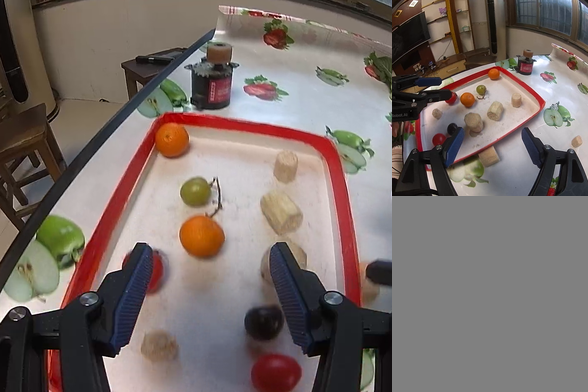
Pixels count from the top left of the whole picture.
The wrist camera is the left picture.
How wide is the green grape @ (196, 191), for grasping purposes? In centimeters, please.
2.9 cm
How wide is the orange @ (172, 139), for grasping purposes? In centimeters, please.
3.8 cm
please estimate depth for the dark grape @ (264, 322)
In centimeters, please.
15.1 cm
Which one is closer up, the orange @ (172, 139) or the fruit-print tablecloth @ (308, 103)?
the orange
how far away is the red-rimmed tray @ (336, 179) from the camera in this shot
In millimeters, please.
248 mm
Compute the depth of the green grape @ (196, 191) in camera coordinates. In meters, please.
0.228 m
